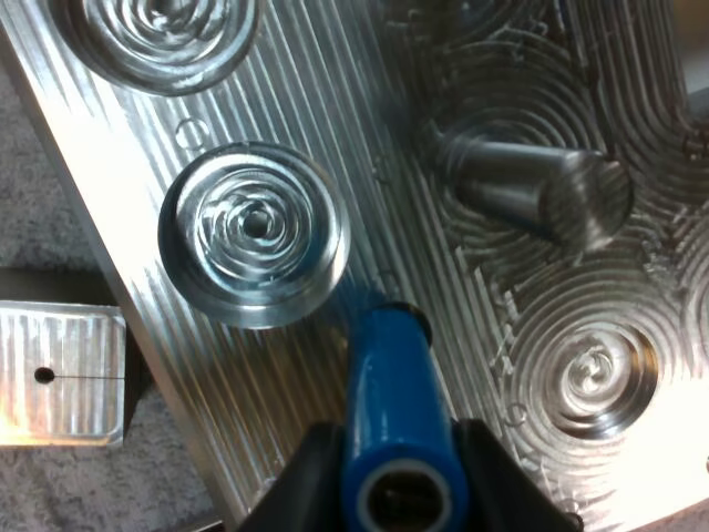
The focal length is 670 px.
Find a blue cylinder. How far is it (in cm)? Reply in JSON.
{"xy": [404, 482], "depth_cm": 8.7}
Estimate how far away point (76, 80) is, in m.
0.132
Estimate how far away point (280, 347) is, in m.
0.152
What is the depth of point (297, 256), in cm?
15.1
